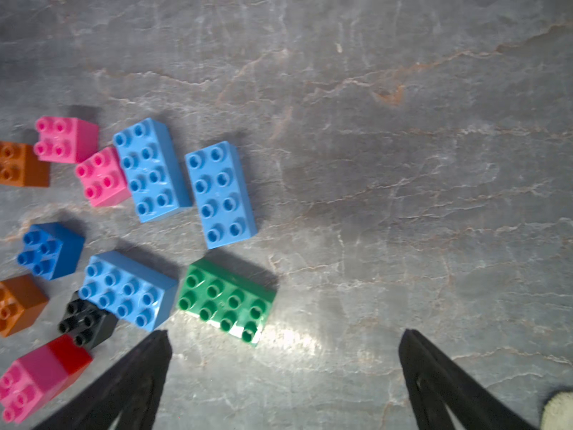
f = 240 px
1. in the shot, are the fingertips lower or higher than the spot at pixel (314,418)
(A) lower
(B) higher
B
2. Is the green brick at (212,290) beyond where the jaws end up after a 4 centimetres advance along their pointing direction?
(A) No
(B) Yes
B
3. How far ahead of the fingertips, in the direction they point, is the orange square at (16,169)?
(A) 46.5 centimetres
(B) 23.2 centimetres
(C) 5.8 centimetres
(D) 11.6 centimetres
D
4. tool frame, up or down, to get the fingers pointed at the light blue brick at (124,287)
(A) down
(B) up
A
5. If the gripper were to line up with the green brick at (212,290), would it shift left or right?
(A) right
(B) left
B
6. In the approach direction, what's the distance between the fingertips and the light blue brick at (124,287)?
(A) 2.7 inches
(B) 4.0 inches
A
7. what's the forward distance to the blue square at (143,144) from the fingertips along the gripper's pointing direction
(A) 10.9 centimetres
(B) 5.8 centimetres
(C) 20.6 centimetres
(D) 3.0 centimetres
A
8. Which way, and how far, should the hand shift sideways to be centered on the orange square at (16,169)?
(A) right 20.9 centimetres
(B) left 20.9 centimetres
B
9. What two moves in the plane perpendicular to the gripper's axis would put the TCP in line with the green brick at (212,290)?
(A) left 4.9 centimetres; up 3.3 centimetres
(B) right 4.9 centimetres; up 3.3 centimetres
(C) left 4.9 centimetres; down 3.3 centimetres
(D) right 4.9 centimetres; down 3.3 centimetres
C
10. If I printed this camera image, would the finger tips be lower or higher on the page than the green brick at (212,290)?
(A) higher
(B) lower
B
